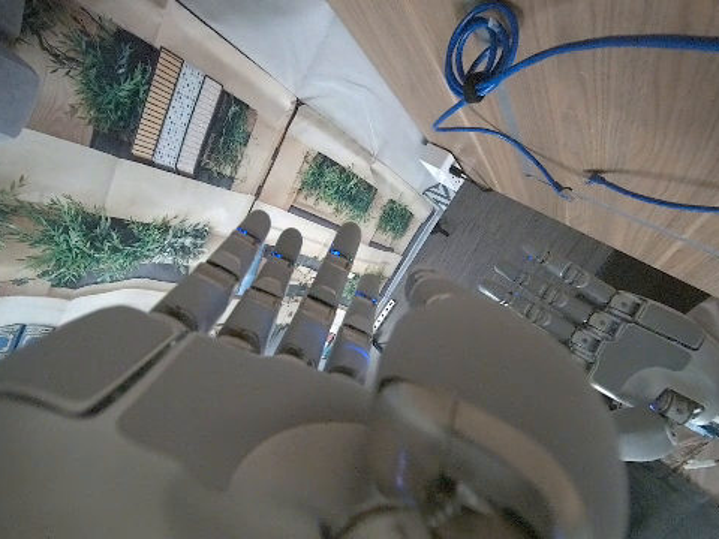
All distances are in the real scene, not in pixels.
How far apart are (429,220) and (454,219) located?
1.146 meters

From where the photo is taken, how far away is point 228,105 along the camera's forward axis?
50.1 centimetres

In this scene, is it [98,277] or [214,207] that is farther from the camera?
[214,207]

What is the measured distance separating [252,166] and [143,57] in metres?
0.226

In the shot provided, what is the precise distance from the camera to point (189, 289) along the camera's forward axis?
0.095 metres

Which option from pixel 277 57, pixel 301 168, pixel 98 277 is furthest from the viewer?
pixel 301 168

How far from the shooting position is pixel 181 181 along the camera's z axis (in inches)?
19.64

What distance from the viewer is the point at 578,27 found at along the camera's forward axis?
300 mm

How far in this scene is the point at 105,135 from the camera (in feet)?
1.300

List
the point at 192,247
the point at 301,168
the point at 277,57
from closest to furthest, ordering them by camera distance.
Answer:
the point at 277,57, the point at 192,247, the point at 301,168

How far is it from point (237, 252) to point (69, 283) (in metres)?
0.496

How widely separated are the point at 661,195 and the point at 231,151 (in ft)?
2.026

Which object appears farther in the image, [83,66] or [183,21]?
[183,21]

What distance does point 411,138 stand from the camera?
0.865 meters

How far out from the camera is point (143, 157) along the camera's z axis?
0.441 m

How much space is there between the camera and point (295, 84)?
579mm

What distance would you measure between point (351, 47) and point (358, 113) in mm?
114

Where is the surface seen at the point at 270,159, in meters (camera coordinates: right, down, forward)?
(-0.169, -0.189, 0.623)

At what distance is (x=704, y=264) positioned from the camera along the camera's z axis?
57.4 centimetres

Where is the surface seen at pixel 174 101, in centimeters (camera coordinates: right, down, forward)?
(-24.7, -20.6, 43.9)

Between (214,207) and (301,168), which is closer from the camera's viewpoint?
(214,207)

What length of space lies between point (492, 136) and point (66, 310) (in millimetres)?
737

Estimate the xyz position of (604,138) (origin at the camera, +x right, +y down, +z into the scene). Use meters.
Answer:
(0.293, -0.145, 0.420)
